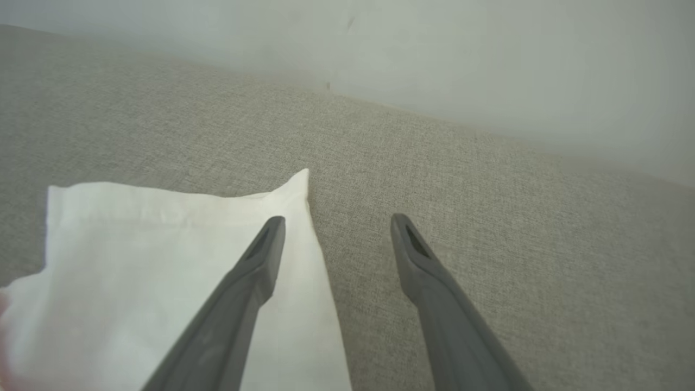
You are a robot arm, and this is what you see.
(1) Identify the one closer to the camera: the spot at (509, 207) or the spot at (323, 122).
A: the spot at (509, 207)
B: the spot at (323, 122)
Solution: A: the spot at (509, 207)
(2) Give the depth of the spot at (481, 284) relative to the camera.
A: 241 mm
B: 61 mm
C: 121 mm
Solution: C: 121 mm
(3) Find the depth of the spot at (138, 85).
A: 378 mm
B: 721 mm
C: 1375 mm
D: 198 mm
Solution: D: 198 mm
